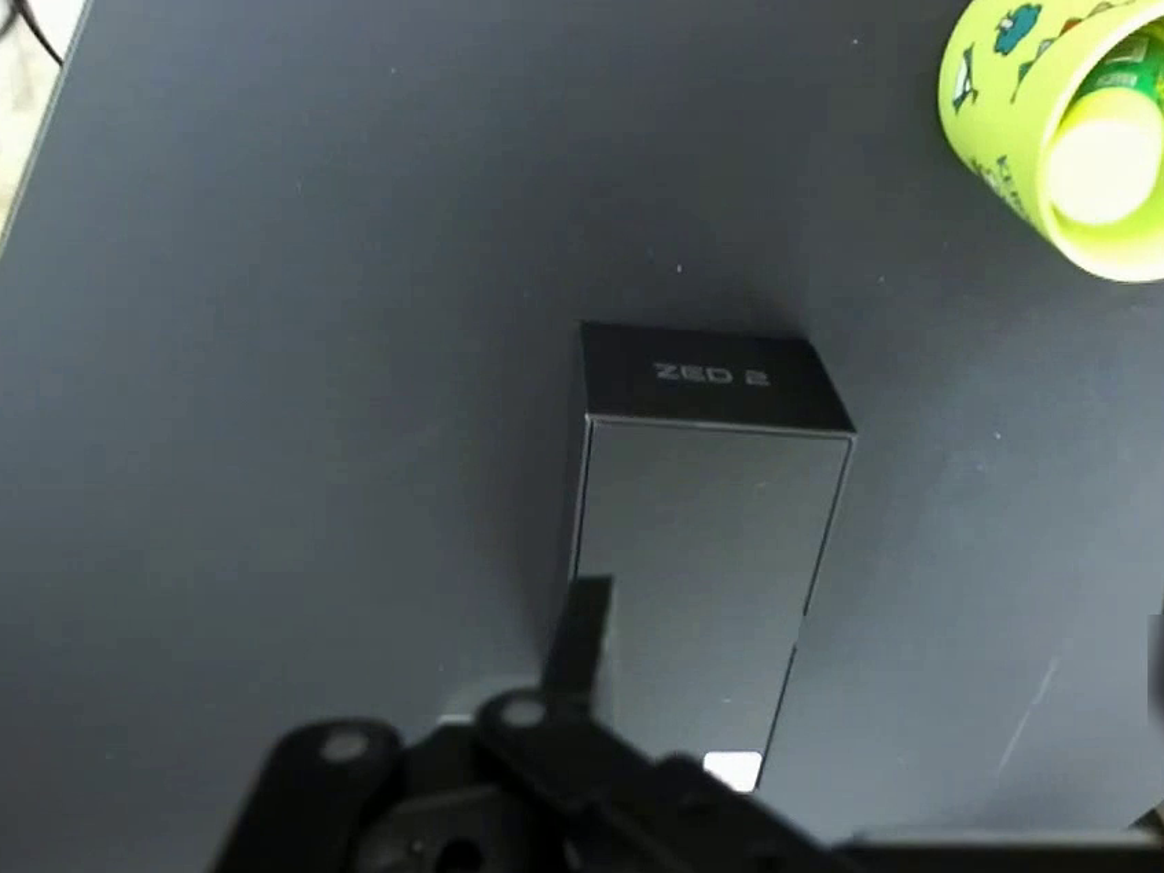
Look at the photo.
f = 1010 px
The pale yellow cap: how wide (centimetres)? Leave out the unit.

3.2

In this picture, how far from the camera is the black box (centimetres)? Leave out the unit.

36.2

